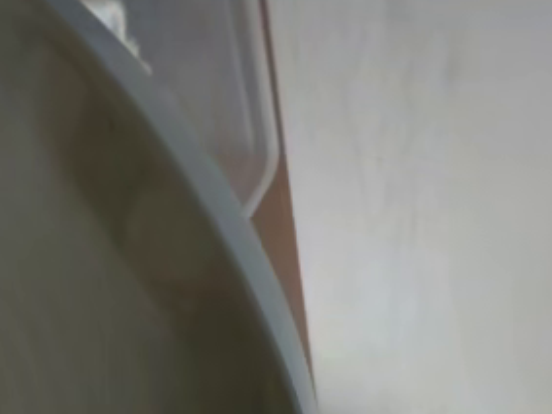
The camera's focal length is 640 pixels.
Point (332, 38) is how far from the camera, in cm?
58.3 centimeters

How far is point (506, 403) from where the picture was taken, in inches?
32.3 inches

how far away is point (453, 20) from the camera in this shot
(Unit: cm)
52.1 centimeters

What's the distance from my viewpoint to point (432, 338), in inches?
31.5 inches

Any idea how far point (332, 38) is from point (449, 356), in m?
0.450 meters

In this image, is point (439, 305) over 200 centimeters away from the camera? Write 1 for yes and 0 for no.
0

